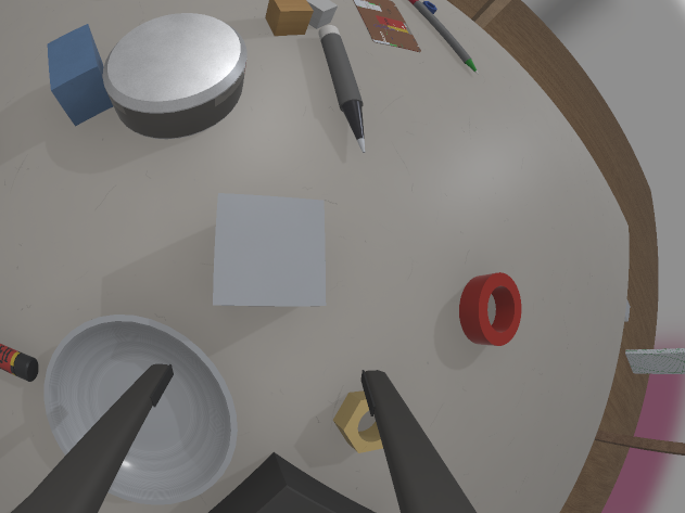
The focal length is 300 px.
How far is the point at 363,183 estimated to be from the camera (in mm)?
187

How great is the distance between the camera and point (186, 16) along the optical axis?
4.96 inches

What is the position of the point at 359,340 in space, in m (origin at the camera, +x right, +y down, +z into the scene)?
(0.011, 0.048, 0.169)

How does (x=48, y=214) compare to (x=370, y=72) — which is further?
(x=370, y=72)

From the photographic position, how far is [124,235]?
0.426 ft

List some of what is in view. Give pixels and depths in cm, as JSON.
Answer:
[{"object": "can", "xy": [176, 75], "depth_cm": 11.9}, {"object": "block", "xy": [77, 75], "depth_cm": 9.4}, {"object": "nut", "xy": [351, 420], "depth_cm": 14.2}, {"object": "bowl", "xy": [170, 432], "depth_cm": 11.9}, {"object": "cube", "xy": [269, 252], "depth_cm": 11.5}]

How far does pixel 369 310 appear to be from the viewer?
174 millimetres

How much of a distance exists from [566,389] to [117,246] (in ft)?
1.352

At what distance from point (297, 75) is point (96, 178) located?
5.85 inches

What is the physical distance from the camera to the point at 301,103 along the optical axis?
18.1cm

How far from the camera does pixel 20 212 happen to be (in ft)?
0.339

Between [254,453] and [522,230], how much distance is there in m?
0.269

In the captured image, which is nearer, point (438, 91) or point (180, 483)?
point (180, 483)

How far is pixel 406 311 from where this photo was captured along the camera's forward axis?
0.602 feet

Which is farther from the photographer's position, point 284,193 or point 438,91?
point 438,91

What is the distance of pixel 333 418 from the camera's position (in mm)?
156

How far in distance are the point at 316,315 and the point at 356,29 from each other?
9.43 inches

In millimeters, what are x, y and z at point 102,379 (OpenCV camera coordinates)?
(-119, 64, 110)
